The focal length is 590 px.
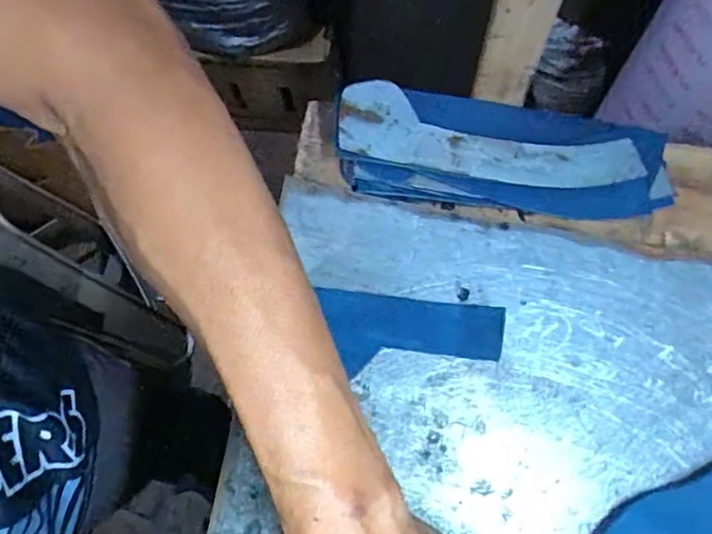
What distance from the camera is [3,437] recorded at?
41.9cm

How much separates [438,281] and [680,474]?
0.19 metres

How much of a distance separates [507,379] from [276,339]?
19.9 centimetres

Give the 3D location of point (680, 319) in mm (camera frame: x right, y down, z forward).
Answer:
(217, 35, 391)

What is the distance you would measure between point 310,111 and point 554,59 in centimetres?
100.0

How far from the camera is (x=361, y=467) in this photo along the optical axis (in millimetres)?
254

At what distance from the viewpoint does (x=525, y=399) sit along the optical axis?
1.236 ft

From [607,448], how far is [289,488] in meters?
0.23

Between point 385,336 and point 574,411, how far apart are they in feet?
0.42

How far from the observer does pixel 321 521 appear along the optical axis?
24.4 centimetres

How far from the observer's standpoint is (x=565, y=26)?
3.847ft

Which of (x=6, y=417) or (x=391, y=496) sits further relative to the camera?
(x=6, y=417)

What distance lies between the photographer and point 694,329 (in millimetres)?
389

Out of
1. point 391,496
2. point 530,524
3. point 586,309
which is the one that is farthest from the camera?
point 586,309

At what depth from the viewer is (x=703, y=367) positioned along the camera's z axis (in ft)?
1.26

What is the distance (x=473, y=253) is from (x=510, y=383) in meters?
0.09

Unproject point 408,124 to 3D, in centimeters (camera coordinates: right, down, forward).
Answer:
(3.7, -10.0, 40.8)

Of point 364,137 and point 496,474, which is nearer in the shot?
point 496,474

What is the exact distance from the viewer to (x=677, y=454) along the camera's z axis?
1.197 feet

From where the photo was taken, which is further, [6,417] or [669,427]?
[6,417]

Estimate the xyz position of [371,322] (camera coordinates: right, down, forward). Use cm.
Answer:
(1.0, 3.7, 38.9)

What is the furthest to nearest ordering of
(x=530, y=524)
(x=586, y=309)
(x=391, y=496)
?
(x=586, y=309) > (x=530, y=524) > (x=391, y=496)

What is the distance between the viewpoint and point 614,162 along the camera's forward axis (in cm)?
40.3
